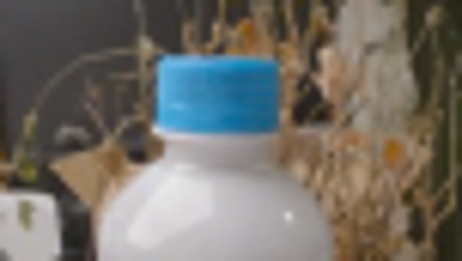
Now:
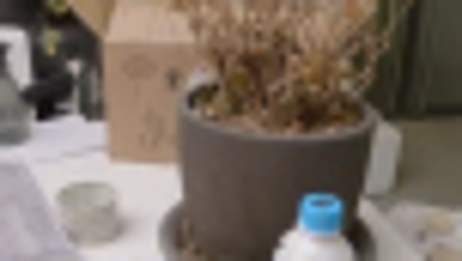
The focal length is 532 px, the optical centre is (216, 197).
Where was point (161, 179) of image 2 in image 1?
out of view
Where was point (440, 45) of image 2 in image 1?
out of view
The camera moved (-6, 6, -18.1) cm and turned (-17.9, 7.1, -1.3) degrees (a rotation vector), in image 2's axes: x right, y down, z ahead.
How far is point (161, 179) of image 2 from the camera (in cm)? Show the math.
In image 1: out of view, so can't triangulate
Depth ≈ 87.1 cm
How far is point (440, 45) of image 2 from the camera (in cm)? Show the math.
In image 1: out of view, so can't triangulate
Depth ≈ 325.6 cm
